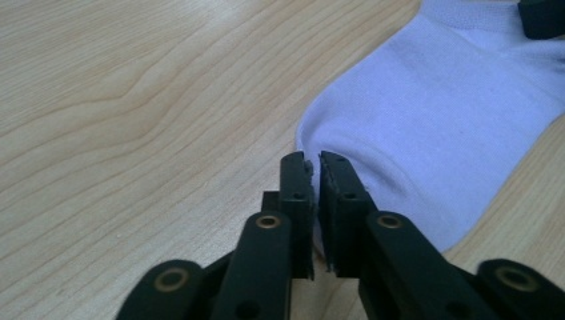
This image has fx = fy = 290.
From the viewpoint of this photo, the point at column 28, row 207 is 11 centimetres away.
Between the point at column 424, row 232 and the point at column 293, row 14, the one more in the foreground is the point at column 424, row 232.
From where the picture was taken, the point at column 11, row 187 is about 11 centimetres away.
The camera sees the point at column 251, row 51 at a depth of 15 centimetres.
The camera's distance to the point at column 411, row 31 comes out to 15 centimetres.
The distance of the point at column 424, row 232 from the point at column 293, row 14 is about 13 centimetres.
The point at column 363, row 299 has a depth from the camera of 7 centimetres.
